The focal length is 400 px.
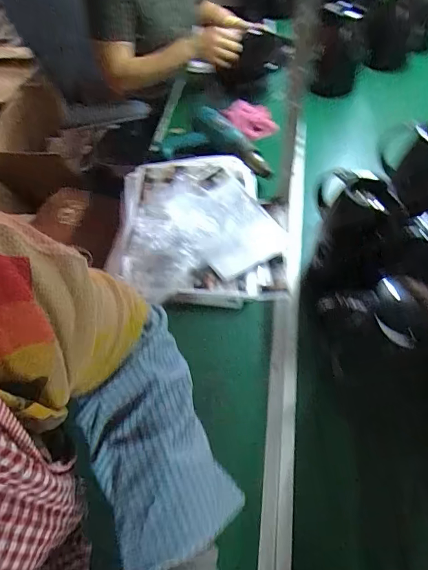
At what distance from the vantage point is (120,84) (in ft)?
3.659

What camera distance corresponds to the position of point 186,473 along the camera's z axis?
1.063ft

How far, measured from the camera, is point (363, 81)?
41.72 inches

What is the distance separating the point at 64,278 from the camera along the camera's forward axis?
0.960ft

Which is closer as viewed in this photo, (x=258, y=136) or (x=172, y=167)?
(x=172, y=167)

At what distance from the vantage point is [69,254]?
0.302 meters

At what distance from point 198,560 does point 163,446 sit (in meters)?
0.082

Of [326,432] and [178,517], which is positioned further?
[326,432]

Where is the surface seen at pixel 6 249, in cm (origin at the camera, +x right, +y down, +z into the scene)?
(-12.4, -2.2, 24.1)

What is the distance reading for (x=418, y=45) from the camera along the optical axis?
4.587ft

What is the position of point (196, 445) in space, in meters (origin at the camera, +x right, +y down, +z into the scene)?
(-0.015, 0.139, 0.347)

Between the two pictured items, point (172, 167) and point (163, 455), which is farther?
point (172, 167)

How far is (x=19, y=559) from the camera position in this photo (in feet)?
0.871

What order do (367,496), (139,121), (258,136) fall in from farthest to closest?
1. (139,121)
2. (258,136)
3. (367,496)

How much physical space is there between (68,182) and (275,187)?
0.932 metres

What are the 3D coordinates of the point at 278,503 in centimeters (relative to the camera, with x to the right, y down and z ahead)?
(8.8, 29.9, 55.1)

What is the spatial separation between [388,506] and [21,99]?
68.71 inches

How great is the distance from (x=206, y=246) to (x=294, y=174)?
332mm

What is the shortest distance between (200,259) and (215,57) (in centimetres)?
66.5

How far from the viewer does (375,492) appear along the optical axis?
21.09 inches

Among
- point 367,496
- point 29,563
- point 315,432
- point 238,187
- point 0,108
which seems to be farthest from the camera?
point 0,108

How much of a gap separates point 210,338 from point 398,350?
0.952 feet

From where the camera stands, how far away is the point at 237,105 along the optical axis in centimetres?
99.9
